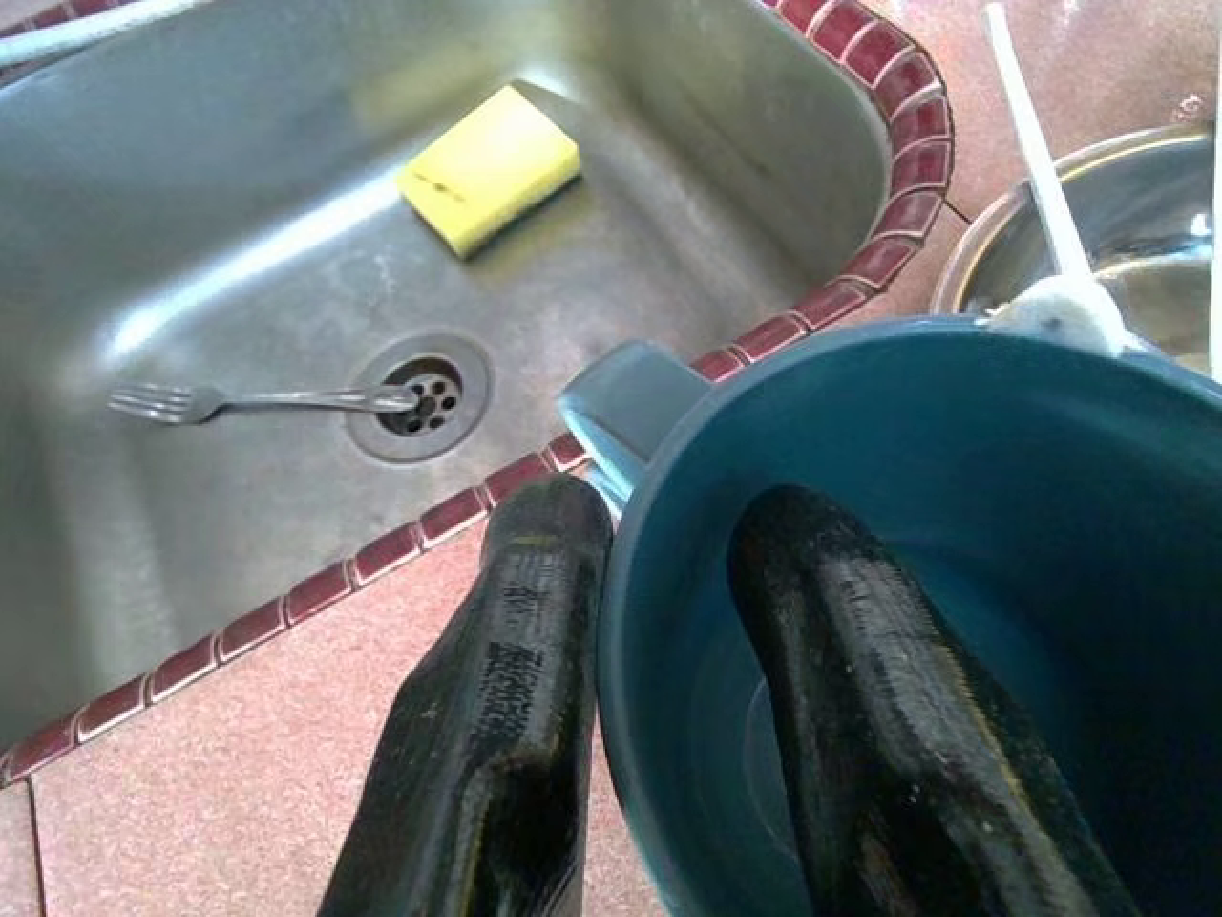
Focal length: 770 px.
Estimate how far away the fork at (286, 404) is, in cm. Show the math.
Real size ≈ 17.8 cm
Opposite edges: (107, 403), (417, 406)
Apparent size = √((417 - 107)² + (406 - 403)²) = 310 px
Depth = focal length × real size / apparent size = 770 × 17.8 / 310 = 44.2 cm
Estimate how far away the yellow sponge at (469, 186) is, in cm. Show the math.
Real size ≈ 9.2 cm
Opposite edges: (426, 221), (550, 122)
Apparent size = √((550 - 426)² + (221 - 122)²) = 159 px
Depth = focal length × real size / apparent size = 770 × 9.2 / 159 = 44.6 cm
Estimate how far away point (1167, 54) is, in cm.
22.6
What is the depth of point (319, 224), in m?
0.462
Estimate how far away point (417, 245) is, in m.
0.460
